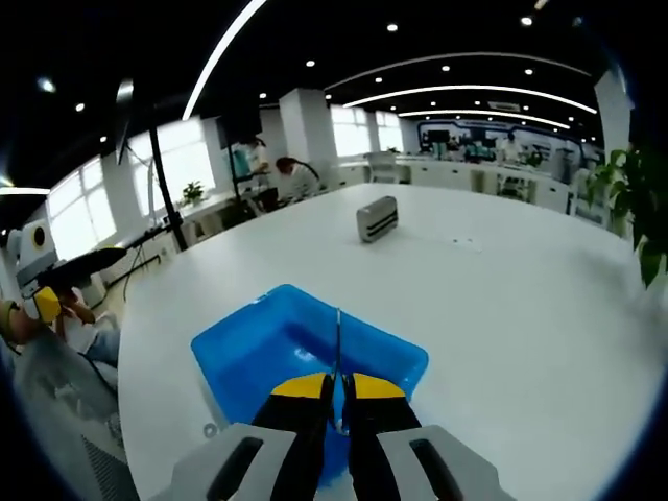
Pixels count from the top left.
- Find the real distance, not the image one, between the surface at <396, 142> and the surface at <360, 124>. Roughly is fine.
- Approximately 130 cm
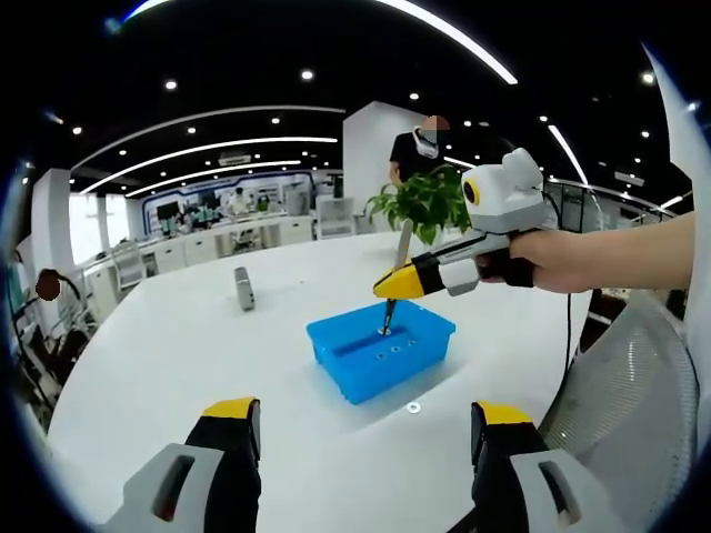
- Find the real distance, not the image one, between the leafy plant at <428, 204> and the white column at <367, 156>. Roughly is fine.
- Approximately 287 cm
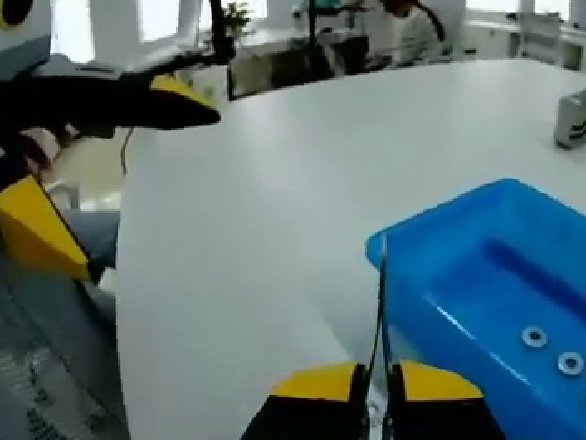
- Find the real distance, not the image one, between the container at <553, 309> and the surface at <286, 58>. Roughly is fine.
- Approximately 278 cm
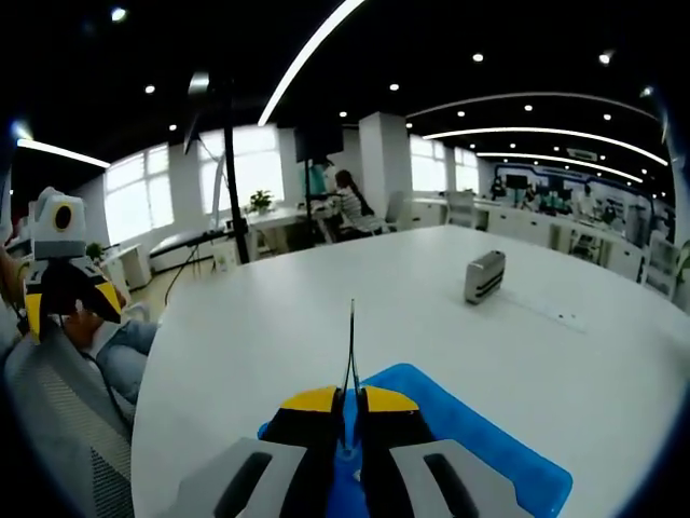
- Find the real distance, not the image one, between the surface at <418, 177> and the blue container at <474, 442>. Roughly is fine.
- Approximately 552 cm
